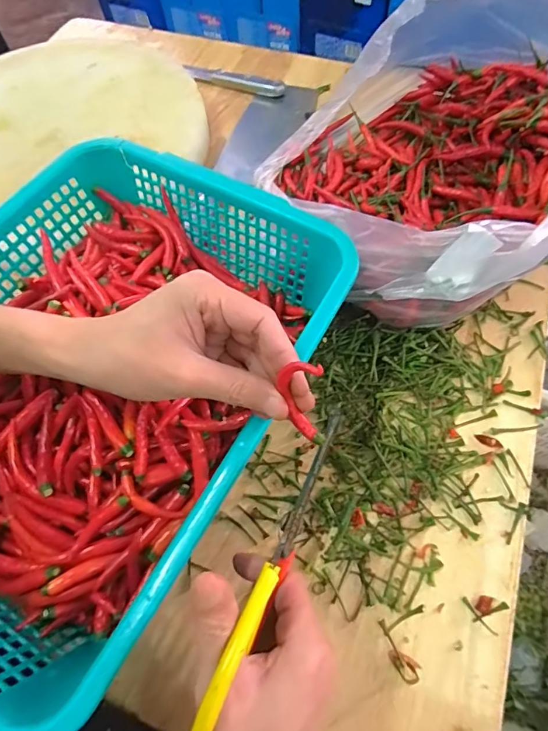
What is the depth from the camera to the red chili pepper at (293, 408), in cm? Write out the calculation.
Edge pixels: (317, 365), (309, 441)
True span across the view ≈ 4.3 cm
Span in pixels = √((317 − 309)² + (441 − 365)²) = 76 px
Focal length ≈ 450 px
Depth = focal length × true span / span in pixels = 450 × 4.3 / 76 = 25.5 cm
